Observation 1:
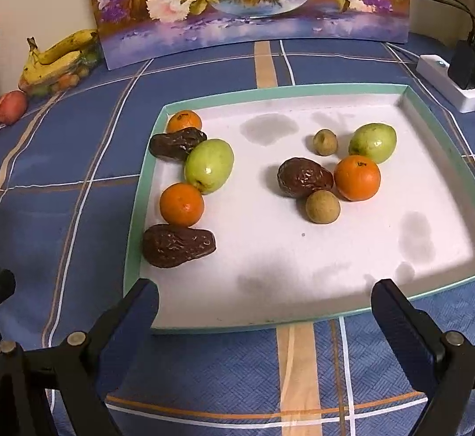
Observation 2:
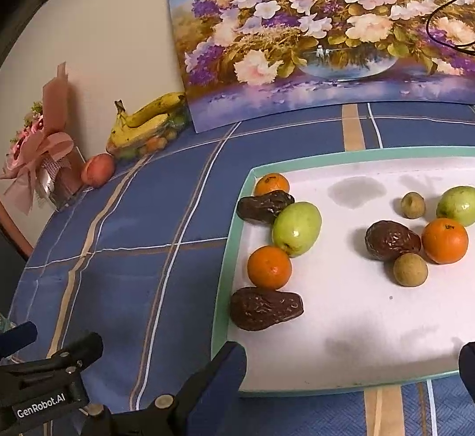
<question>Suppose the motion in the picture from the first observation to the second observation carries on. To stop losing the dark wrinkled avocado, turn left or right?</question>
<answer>right</answer>
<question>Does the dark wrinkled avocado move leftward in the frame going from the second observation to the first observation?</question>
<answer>yes</answer>
